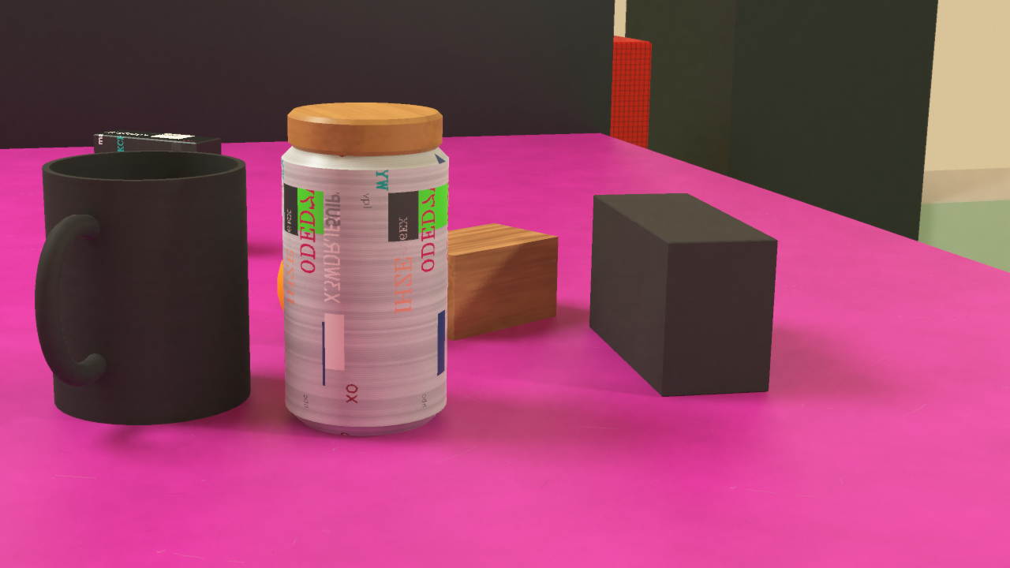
Q: How far away does the block at x=683, y=293 sit from the point where this was shot?
(A) 691 mm
(B) 364 mm
A: A
Q: For this photo, is the jar at x=365, y=267 or the point at x=542, y=31 closer to the camera?
(A) the jar at x=365, y=267
(B) the point at x=542, y=31
A: A
Q: I want to know how far the jar at x=365, y=267 is from the block at x=683, y=293.
(A) 159 mm
(B) 93 mm
(C) 272 mm
A: A
Q: Depth-wise, which is further back, the mug at x=145, y=285 or the point at x=913, y=146?
(A) the mug at x=145, y=285
(B) the point at x=913, y=146
A: B
Q: Can you tell how far the point at x=349, y=117 is from the camera?
(A) 282 mm
(B) 612 mm
(C) 130 mm
A: B
